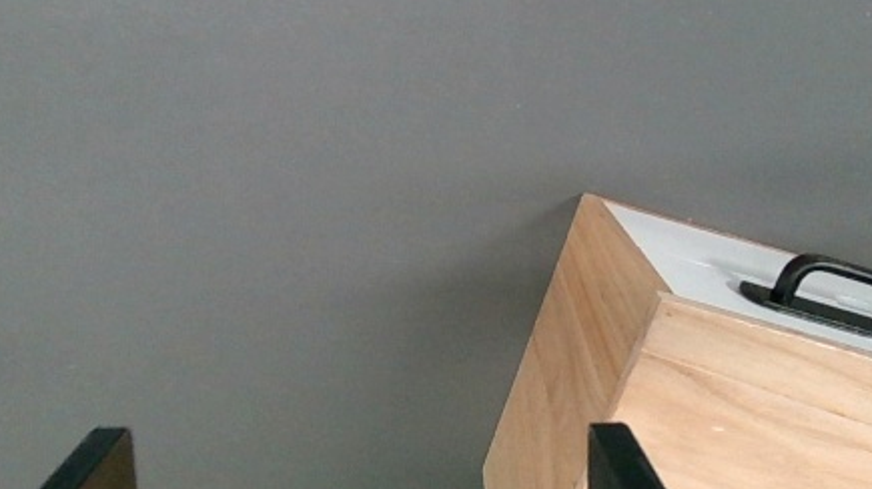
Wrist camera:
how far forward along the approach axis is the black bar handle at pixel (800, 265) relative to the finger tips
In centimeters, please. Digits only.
27.9
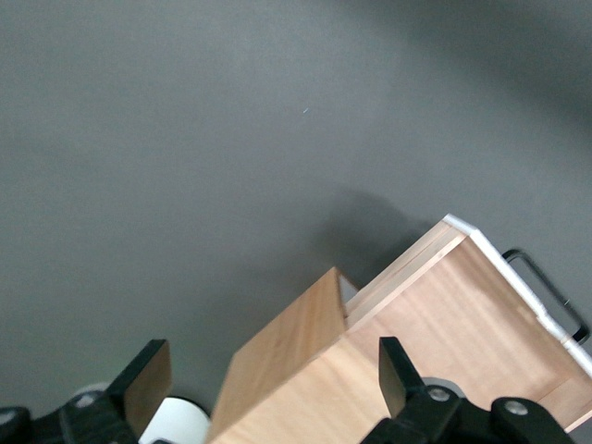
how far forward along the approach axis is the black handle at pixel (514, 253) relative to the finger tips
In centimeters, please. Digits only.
27.4
